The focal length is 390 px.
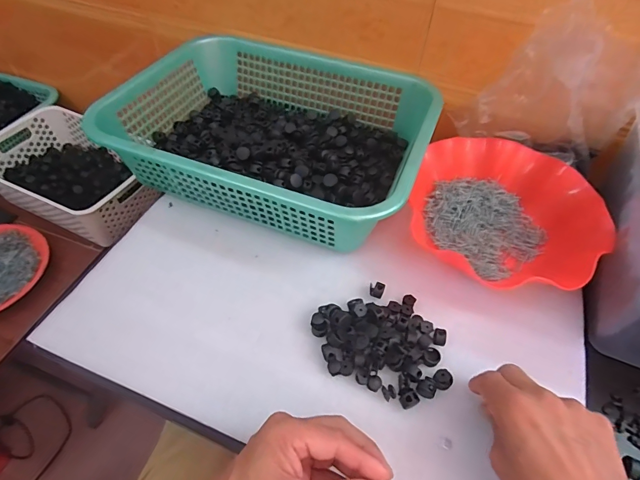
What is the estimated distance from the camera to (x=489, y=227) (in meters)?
0.48

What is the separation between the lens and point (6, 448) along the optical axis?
91.1cm

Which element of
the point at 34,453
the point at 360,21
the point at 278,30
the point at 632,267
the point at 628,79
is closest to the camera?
the point at 632,267

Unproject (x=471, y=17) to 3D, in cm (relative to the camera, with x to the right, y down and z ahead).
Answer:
(18.4, -27.0, 46.9)

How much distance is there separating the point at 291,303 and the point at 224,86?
400mm

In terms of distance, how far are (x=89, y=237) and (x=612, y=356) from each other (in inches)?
31.01

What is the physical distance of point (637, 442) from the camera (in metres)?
0.35

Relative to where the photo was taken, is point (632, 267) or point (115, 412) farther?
point (115, 412)

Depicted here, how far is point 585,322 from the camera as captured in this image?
40.9 centimetres

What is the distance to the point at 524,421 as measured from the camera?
27.3 cm

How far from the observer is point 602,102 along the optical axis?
17.80 inches

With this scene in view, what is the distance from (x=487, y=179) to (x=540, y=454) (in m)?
0.34

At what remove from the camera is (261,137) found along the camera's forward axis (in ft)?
1.71

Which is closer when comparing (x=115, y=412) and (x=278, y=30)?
(x=278, y=30)

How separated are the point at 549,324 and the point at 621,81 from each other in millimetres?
286

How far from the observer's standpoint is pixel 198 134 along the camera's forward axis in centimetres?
52.3

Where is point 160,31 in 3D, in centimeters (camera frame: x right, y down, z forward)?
(-29.9, -39.2, 72.5)

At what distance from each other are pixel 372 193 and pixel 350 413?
240mm

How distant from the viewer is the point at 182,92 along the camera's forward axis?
58.2 centimetres

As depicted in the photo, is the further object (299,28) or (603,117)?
(299,28)

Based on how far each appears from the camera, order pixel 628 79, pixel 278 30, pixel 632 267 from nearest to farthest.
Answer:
pixel 632 267
pixel 628 79
pixel 278 30

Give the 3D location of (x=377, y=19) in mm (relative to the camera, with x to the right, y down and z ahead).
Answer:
(78, -298, 522)

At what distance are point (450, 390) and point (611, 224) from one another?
0.832 feet
